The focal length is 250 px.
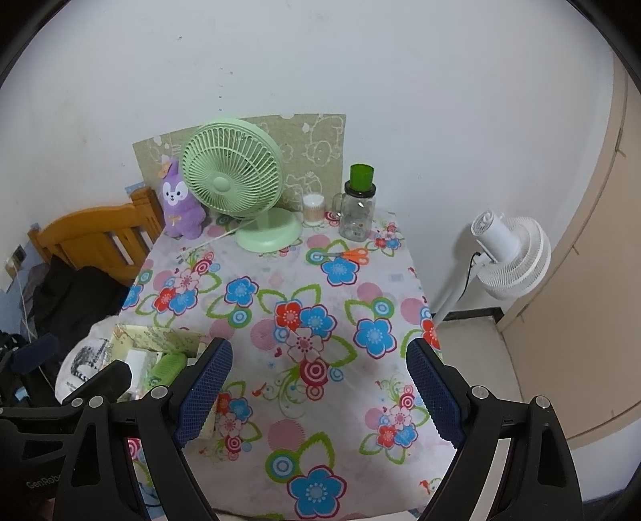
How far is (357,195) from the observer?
518 mm

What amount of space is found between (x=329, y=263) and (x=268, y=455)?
16.38 inches

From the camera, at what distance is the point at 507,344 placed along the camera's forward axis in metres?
1.104

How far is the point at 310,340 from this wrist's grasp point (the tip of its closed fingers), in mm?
318

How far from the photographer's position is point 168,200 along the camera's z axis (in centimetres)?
55.4

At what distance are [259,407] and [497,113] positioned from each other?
2.964 ft

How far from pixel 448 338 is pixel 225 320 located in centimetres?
120.9

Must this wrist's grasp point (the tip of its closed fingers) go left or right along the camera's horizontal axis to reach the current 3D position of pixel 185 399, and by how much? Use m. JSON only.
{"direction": "left", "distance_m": 0.048}

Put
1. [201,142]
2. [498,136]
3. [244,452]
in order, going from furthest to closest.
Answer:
1. [498,136]
2. [201,142]
3. [244,452]

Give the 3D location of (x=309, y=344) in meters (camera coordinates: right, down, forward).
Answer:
(-0.015, 0.126, 0.431)

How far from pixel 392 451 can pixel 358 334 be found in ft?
0.729

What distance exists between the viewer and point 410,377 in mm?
382

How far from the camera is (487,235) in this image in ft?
1.884

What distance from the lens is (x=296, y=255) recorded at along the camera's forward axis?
583 mm

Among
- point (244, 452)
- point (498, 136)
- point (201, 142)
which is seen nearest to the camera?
point (244, 452)

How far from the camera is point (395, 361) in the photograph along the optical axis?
0.405 m

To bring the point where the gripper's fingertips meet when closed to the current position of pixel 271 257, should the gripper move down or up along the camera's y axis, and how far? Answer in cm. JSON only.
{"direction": "up", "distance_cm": 7.7}

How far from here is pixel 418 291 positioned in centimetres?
50.8

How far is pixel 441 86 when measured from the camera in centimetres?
42.2

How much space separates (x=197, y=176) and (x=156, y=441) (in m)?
0.454

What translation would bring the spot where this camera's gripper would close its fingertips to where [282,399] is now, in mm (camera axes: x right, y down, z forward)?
(-59, 167, 232)

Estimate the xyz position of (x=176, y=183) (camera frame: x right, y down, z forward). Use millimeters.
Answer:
(-375, -240, 543)

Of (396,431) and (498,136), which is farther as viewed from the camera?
(498,136)

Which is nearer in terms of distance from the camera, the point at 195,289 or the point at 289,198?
the point at 195,289

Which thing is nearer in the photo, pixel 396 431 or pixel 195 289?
pixel 396 431

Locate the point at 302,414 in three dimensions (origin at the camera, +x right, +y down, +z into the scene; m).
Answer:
(-0.026, 0.221, 0.346)

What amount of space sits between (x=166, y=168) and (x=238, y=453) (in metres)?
0.683
